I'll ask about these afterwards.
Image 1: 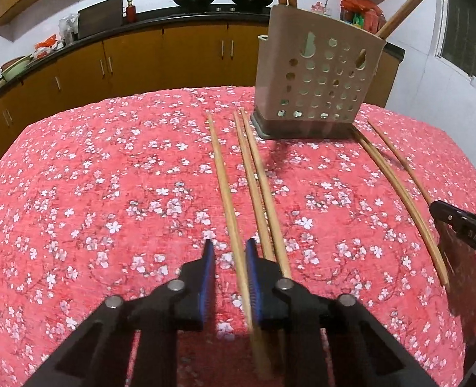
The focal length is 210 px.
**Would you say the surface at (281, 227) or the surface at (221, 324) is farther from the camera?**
The surface at (281, 227)

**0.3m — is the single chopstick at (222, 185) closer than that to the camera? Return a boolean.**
True

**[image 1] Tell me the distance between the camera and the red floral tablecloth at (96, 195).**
About 0.155m

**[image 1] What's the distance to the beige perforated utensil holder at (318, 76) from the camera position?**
About 0.169m

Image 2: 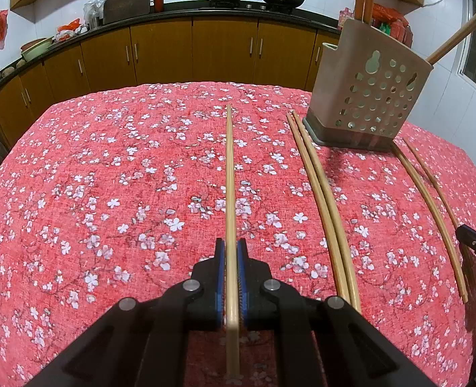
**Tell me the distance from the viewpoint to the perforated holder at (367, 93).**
About 0.163m

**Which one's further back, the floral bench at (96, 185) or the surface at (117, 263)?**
The floral bench at (96, 185)

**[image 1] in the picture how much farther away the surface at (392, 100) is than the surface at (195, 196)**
About 1.234m

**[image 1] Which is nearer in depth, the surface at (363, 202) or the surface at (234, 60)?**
The surface at (363, 202)

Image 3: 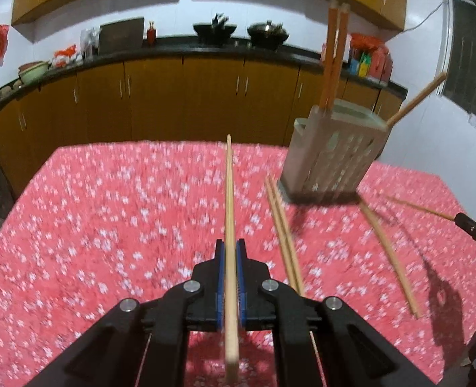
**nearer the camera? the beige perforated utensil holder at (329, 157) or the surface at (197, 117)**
The beige perforated utensil holder at (329, 157)

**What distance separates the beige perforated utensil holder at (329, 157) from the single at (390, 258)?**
About 0.181m

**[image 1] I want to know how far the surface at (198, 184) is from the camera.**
About 0.171m

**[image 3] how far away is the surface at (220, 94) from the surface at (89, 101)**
About 0.922m

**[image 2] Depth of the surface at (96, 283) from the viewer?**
About 0.102m

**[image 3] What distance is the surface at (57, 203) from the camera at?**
About 0.229m

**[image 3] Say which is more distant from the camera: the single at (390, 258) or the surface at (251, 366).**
The single at (390, 258)

